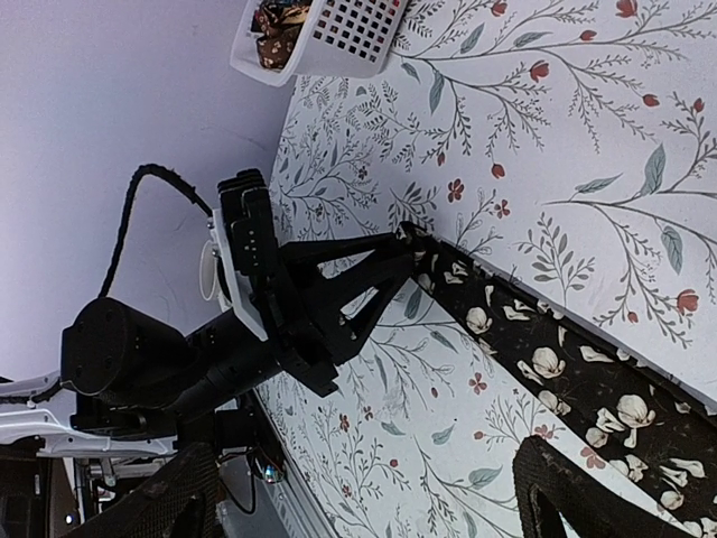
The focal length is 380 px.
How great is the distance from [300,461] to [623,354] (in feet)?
1.339

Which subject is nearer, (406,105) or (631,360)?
(631,360)

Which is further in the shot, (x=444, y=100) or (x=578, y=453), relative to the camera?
(x=444, y=100)

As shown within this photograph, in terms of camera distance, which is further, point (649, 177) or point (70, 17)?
point (70, 17)

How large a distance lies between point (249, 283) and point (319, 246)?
65 mm

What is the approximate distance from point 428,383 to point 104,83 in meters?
0.605

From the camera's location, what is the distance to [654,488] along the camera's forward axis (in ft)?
0.413

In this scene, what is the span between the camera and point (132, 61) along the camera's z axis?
46.2cm

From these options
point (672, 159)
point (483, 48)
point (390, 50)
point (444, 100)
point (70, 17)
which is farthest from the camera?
point (70, 17)

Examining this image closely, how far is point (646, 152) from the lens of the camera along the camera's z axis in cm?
15.2

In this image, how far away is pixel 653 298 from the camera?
148 mm

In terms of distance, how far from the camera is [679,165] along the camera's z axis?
0.137 m

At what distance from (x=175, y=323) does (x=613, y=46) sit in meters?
0.746

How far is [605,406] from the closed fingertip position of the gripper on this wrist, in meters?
0.136

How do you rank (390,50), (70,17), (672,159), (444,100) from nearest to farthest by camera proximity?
(672,159) < (444,100) < (390,50) < (70,17)

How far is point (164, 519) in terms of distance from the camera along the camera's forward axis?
2.46 inches

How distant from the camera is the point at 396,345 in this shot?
1.017 feet

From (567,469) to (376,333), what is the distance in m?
0.265

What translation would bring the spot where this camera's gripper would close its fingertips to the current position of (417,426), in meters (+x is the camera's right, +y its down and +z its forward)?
(0.043, 0.073, 0.186)

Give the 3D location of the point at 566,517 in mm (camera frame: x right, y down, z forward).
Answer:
(45, 55, 63)

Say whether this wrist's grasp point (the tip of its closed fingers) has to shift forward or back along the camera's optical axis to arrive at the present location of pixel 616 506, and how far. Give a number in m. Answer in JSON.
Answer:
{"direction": "back", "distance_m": 0.040}

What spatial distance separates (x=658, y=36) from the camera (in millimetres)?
138

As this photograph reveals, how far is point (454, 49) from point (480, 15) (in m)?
0.037

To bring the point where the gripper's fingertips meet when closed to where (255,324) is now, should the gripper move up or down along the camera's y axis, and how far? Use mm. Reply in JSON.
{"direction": "up", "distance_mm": 20}

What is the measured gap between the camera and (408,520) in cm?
27.4

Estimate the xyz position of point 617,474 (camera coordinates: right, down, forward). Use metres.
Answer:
(0.134, 0.109, 0.147)

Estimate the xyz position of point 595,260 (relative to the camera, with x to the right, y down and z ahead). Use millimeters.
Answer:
(125, -3, 178)
